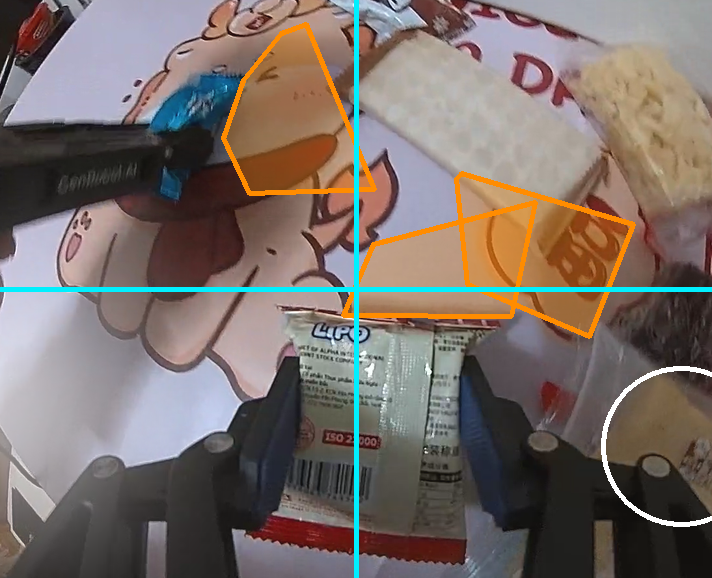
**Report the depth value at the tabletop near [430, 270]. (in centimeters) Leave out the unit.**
15.4

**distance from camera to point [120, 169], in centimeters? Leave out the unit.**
10.6

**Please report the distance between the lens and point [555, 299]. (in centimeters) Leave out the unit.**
14.1

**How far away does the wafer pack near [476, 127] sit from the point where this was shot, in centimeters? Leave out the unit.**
14.9

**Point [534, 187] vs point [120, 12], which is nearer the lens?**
point [534, 187]

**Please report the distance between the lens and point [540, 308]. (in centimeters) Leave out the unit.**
14.1

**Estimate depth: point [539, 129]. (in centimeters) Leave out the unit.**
14.2

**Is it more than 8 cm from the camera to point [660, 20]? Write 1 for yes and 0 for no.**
1

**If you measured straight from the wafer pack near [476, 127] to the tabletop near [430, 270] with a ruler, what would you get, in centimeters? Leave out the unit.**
6.3

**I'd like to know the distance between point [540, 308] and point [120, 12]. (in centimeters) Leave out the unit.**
45.2

